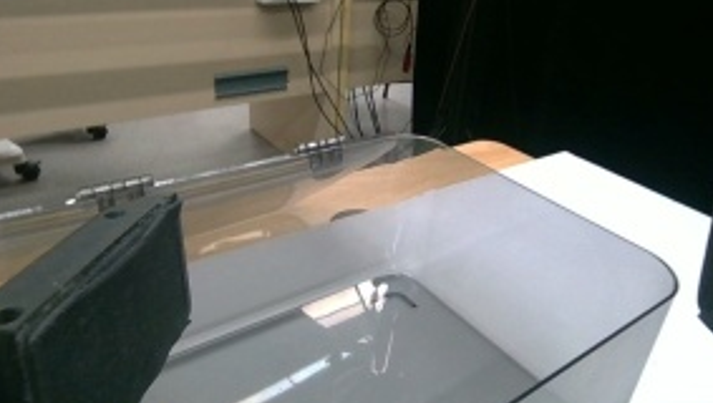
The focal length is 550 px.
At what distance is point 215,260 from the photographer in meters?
0.284

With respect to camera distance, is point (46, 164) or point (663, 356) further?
point (46, 164)

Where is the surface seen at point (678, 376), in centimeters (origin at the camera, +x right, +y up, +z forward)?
(17.7, -9.6, 29.2)

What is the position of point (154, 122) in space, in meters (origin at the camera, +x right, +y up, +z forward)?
(-0.788, 0.314, 2.180)

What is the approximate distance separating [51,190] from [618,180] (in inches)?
64.69

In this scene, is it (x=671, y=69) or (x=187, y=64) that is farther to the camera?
(x=187, y=64)

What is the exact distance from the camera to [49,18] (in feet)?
3.831

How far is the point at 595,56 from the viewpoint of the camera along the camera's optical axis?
132.2 cm

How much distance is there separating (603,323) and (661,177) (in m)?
1.192

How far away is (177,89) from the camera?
4.576 ft

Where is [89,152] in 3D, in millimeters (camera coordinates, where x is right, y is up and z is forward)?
(-912, 171, 1914)

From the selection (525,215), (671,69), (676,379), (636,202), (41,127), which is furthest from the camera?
(41,127)

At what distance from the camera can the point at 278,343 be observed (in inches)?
11.86

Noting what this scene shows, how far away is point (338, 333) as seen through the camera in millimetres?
309

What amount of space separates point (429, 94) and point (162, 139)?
3.476 ft

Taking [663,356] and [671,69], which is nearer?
[663,356]

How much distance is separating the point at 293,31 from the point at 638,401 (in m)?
1.357

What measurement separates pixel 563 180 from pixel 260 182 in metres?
0.330

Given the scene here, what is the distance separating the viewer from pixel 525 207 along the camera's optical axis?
263 millimetres

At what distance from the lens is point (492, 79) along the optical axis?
147.8 cm

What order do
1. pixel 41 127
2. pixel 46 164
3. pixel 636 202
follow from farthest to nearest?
pixel 46 164
pixel 41 127
pixel 636 202

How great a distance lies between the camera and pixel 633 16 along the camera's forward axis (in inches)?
47.71

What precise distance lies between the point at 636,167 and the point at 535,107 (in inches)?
13.42
